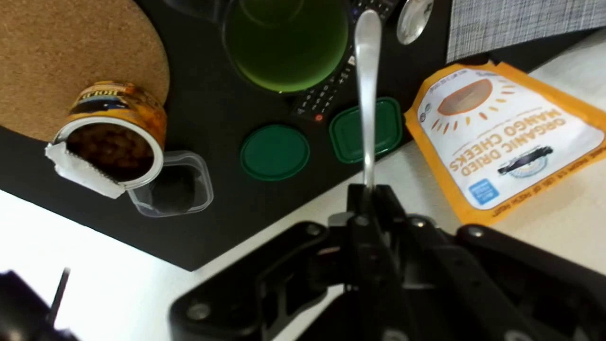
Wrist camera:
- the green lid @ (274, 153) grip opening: 8.8 centimeters.
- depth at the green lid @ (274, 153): 44.4 centimeters.
